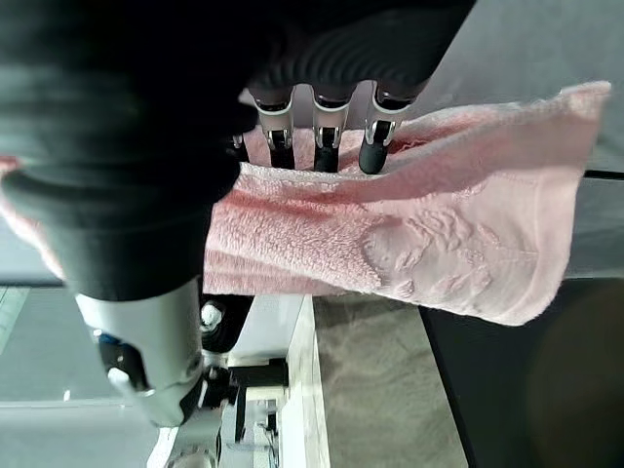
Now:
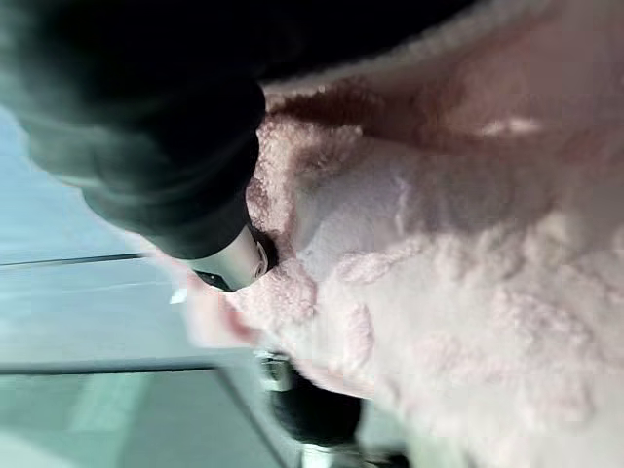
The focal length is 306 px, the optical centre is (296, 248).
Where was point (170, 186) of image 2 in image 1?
on the gripper
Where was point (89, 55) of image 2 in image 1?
on the gripper
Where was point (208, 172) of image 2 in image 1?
on the gripper
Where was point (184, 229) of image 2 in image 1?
on the gripper
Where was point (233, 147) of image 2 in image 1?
on the gripper
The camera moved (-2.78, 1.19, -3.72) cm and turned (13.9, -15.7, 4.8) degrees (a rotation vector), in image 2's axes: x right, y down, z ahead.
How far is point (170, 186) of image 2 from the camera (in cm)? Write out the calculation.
In image 1: it moves with the camera, so can't triangulate
Estimated depth ≈ 7.8 cm
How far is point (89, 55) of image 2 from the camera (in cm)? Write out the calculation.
In image 1: it moves with the camera, so can't triangulate
Estimated depth ≈ 5.2 cm
